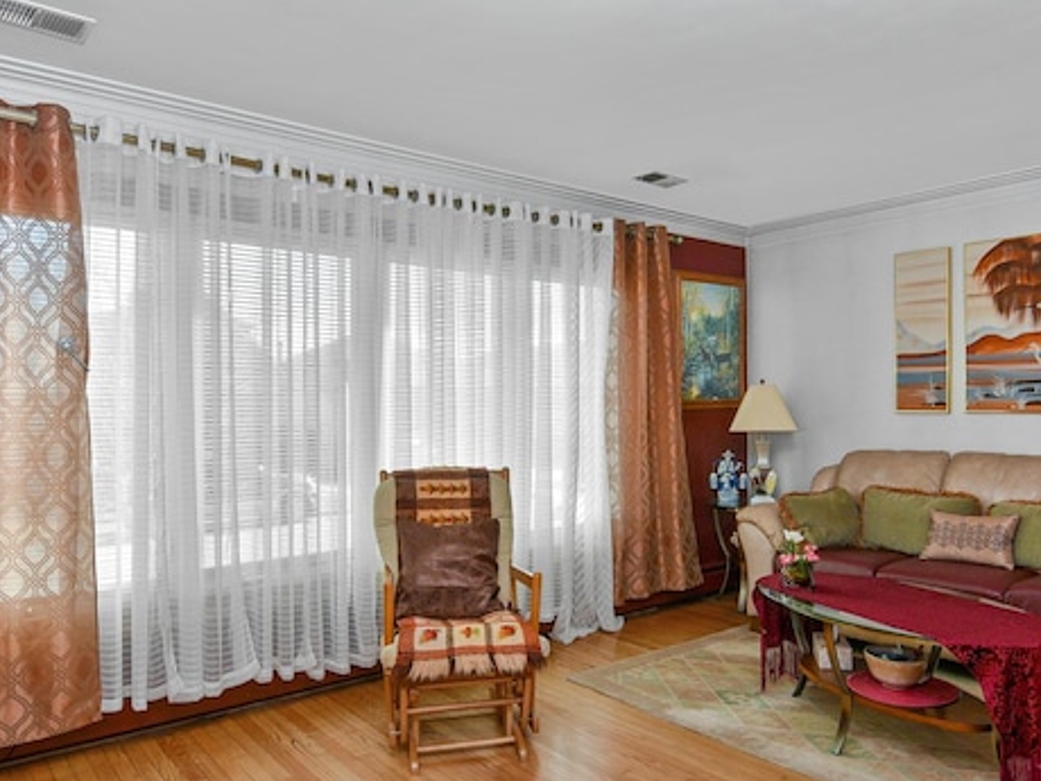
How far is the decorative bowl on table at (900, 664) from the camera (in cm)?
336.7
